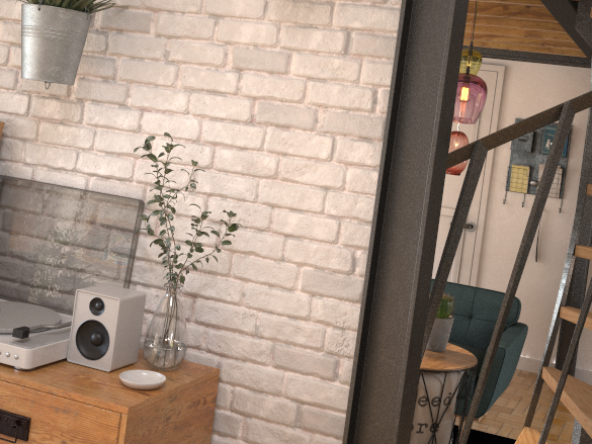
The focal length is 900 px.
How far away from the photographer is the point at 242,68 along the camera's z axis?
2.47m

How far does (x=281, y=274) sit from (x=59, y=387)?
62 cm

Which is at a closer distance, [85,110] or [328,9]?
[328,9]

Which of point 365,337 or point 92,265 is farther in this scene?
point 92,265

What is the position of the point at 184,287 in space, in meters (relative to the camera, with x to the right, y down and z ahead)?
(-0.31, 0.18, 2.58)

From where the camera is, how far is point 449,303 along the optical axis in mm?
4479

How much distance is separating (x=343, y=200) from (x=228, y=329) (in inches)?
19.3

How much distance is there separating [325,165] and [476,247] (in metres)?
4.79

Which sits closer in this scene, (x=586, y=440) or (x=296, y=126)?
(x=296, y=126)

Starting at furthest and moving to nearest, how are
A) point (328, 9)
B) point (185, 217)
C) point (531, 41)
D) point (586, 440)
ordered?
point (531, 41)
point (586, 440)
point (185, 217)
point (328, 9)

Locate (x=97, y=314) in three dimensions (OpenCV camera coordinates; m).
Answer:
(-0.50, 0.23, 2.37)

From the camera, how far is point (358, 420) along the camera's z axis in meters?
2.34

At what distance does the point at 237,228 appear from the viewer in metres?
2.40

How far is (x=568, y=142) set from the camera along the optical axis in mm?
6653

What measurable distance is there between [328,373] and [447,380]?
1.96m

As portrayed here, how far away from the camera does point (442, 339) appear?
178 inches

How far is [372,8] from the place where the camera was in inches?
90.9

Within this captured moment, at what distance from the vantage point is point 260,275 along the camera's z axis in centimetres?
248

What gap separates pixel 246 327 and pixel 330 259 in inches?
12.2

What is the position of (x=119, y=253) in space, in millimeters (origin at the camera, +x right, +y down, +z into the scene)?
(-500, 86, 2632)

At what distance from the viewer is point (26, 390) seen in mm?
2229

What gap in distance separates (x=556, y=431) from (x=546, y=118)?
365 cm

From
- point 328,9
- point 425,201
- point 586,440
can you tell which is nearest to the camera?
point 425,201
